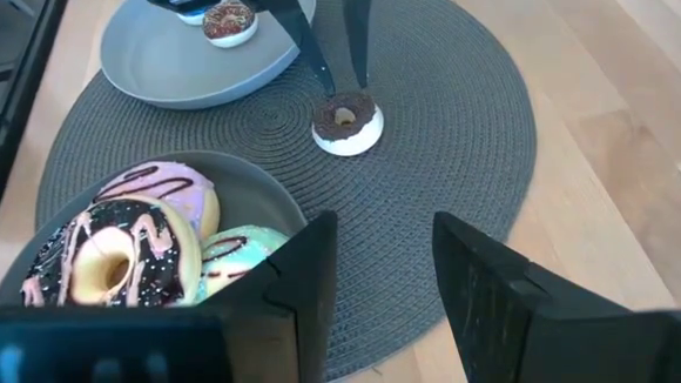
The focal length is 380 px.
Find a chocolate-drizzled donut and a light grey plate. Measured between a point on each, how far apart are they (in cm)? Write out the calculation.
Chocolate-drizzled donut: pixel (118, 260), depth ≈ 19.0 cm
Light grey plate: pixel (181, 73), depth ≈ 32.3 cm
Difference in the image plane ≈ 13.1 cm
Depth difference = 32.3 − 19.0 = 13.3 cm
Straight-line distance = √(difference in the image plane² + depth difference²) = √(13.1² + 13.3²) = 18.7 cm
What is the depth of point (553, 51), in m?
0.294
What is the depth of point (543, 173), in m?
0.243
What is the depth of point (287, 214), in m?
0.235
